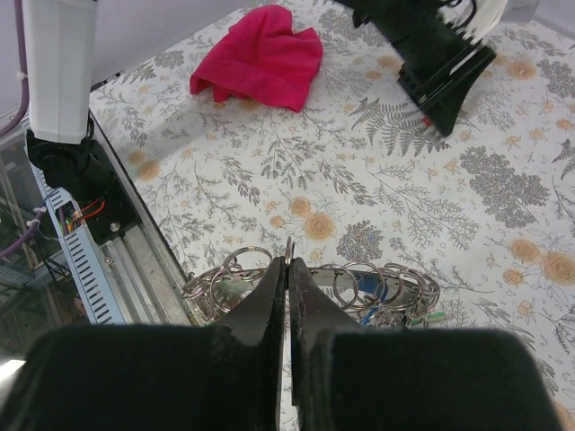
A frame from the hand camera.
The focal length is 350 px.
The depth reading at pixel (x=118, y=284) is 47.5 cm.
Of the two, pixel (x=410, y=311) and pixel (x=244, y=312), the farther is pixel (x=410, y=311).
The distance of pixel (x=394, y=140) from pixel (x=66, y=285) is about 107.6 cm.
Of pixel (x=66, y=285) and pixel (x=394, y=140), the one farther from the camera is pixel (x=66, y=285).
